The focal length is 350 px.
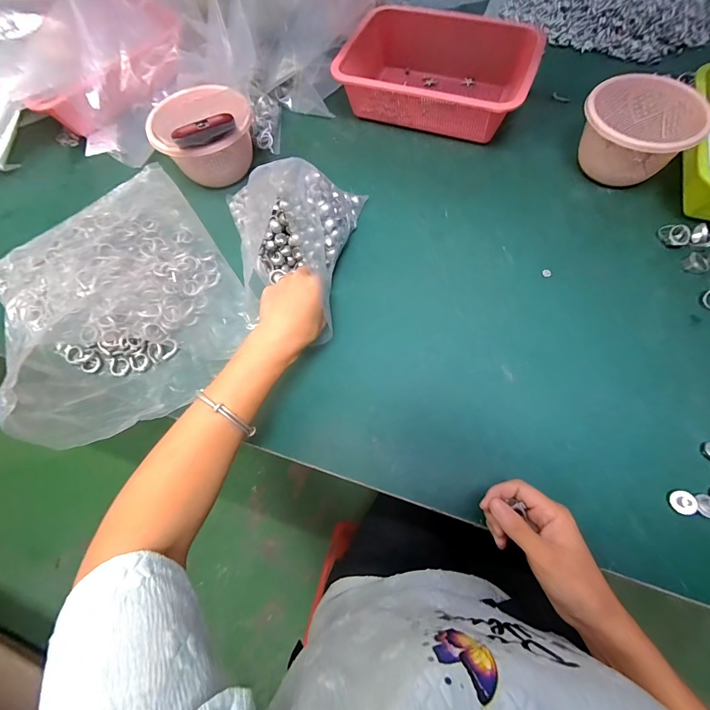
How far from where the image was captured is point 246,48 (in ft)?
1.77

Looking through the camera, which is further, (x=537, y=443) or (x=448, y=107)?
(x=448, y=107)

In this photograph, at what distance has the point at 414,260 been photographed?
489 mm

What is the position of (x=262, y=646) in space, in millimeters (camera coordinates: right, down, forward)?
(-235, 744, 918)

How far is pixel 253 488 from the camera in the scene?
3.506 feet

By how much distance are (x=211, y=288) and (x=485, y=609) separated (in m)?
0.48

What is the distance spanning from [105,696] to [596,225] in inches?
25.89

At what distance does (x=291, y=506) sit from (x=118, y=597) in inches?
34.49

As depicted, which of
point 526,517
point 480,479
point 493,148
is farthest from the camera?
point 493,148

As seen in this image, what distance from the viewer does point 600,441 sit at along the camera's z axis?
0.38m

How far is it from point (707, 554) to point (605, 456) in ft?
0.36

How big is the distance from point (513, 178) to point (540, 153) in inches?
3.00

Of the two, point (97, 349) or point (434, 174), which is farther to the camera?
point (434, 174)

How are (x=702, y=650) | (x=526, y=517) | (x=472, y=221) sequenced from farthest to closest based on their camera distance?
(x=702, y=650) > (x=472, y=221) > (x=526, y=517)

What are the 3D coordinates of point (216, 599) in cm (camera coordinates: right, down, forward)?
(-37.0, 65.5, 96.3)

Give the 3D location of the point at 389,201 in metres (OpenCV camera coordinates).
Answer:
(0.054, -0.237, 0.539)

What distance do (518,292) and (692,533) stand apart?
304mm

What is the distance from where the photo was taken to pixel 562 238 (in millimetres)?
485

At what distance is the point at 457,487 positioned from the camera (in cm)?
37.3

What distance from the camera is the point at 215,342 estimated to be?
45.1 cm

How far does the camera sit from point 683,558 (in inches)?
12.89

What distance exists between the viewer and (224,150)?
1.664ft
